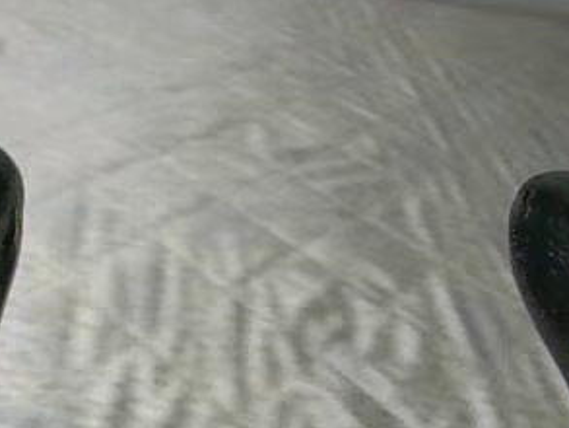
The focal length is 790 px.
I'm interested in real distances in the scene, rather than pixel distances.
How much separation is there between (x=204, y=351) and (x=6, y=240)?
520 mm

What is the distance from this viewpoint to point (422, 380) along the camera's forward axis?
62.8 centimetres

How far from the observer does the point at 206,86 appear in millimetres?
944

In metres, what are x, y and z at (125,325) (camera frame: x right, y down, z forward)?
(-0.125, 0.086, 0.611)

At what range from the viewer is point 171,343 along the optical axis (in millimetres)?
606

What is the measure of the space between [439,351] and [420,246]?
136 mm

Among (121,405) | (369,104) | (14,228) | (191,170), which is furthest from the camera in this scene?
(369,104)

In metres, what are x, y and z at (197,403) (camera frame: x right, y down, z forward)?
(-0.063, 0.133, 0.566)

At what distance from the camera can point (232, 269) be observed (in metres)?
0.687

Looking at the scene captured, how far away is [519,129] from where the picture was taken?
3.318 ft

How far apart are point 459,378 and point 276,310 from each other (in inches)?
5.96

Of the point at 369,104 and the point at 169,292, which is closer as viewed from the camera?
the point at 169,292

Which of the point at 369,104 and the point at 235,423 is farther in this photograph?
the point at 369,104

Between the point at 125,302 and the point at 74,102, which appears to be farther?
the point at 74,102

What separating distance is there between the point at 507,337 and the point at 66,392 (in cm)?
36.5

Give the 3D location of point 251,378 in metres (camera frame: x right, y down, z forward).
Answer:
(-0.026, 0.120, 0.594)

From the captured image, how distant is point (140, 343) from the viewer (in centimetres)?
60.0

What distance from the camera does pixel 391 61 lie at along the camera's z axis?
1107 millimetres

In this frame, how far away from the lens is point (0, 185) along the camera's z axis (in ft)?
0.304

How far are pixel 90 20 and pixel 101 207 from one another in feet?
1.348

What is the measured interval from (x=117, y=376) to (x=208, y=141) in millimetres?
341

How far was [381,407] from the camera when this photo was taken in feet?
1.962

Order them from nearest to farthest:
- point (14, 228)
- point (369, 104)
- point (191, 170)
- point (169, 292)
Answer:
point (14, 228) → point (169, 292) → point (191, 170) → point (369, 104)
